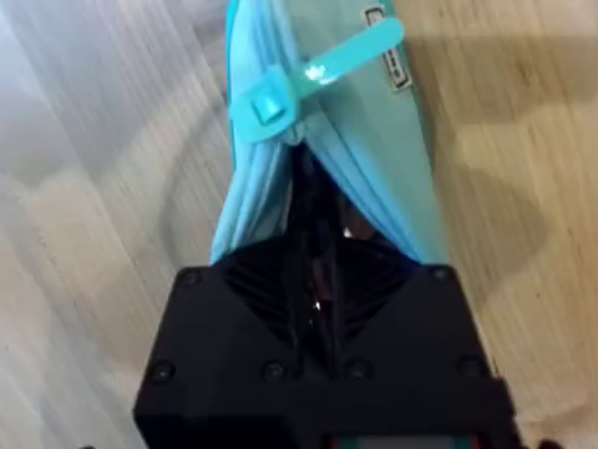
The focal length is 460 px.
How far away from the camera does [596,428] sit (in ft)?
0.886

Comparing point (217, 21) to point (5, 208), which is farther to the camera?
point (5, 208)

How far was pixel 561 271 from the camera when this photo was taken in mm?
247

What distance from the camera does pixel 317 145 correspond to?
0.549ft

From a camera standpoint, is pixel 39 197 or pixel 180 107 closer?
pixel 180 107

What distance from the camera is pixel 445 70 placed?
0.743 ft

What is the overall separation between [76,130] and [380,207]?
0.185m

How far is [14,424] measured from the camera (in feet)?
1.066

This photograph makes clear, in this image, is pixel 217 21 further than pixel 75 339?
No

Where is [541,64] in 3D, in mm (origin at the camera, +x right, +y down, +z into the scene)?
(120, -79, 220)

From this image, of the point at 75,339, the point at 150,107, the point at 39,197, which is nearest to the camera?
the point at 150,107

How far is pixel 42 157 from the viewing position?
0.266m

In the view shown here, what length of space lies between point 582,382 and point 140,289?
0.882 feet

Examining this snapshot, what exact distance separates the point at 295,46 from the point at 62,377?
268 millimetres

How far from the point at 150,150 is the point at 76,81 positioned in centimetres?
5.3

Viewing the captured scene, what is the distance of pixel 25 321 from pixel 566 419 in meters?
0.342

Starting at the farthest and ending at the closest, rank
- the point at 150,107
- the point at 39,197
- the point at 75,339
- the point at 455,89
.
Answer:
the point at 75,339 > the point at 39,197 > the point at 150,107 > the point at 455,89

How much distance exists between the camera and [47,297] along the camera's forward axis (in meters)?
0.291

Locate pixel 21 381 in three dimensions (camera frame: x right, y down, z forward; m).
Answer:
(-0.186, 0.105, 0.313)

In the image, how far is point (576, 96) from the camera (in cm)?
22.2

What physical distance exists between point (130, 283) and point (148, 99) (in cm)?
11.1

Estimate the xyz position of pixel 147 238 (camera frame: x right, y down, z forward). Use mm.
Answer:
(-89, 8, 272)

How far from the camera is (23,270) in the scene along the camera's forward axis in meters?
0.288
